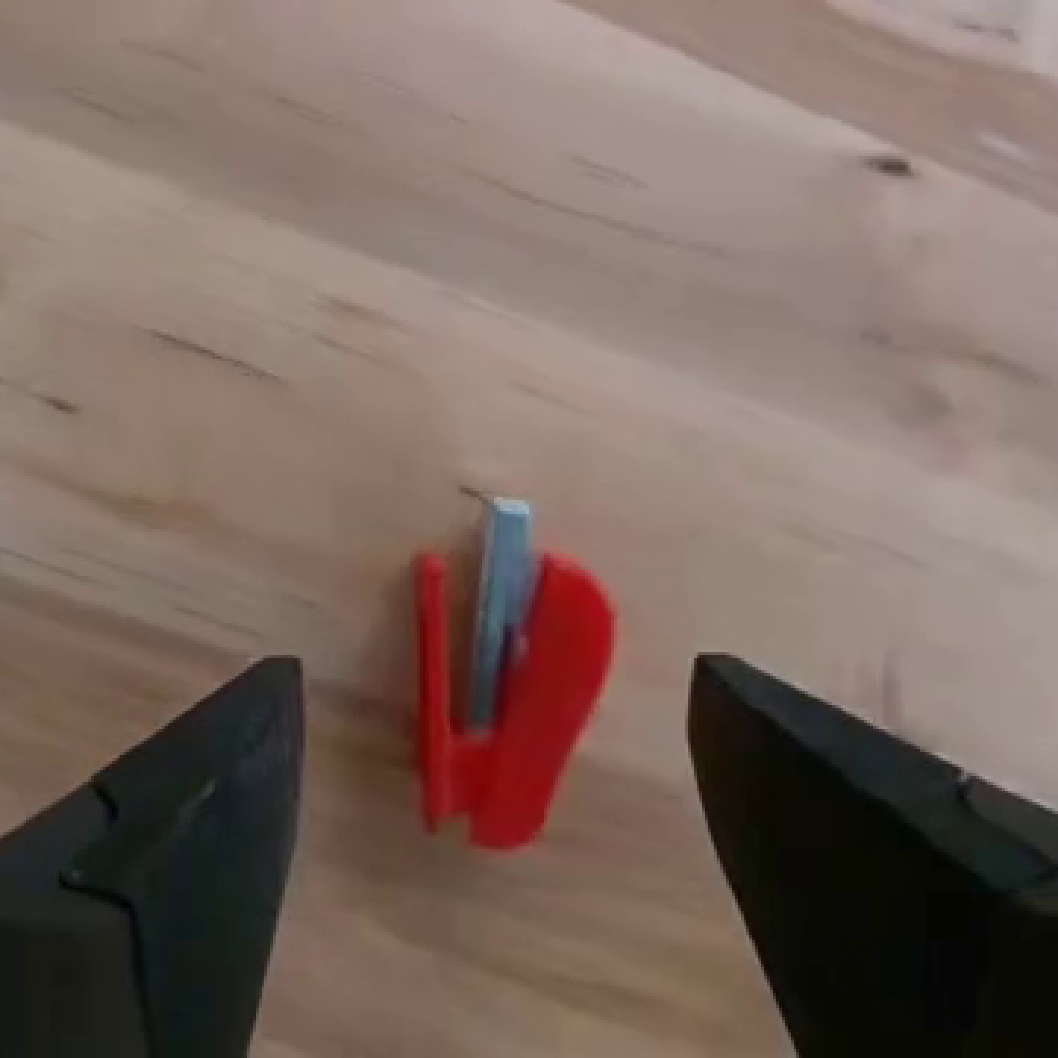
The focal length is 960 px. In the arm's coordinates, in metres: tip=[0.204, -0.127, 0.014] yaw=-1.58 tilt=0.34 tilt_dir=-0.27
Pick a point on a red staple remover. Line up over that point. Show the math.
Red staple remover: pixel (492, 768)
Going straight down, the gripper lands at: (483, 659)
Offset right in the picture: about 0.001 m
Offset up in the picture: about -0.015 m
Picture right, in the arm's axes = (cos(yaw), sin(yaw)) = (cos(-1.58), sin(-1.58)) = (-0.009, -1.000)
Picture up, in the arm's axes = (-sin(yaw), cos(yaw)) = (1.000, -0.009)
Move = offset right * picture right + offset up * picture up = 0.001 * (-0.009, -1.000) + (-0.015) * (1.000, -0.009) = (-0.015, -0.001) m
Target = tip + move = (0.204, -0.127) + (-0.015, -0.001) = (0.189, -0.128) m
Distance to move = sqrt((-0.015)^2 + (-0.001)^2) = 0.015 m
Lined up before moving (within 0.02 m)? 0.015 < 0.02, so yes
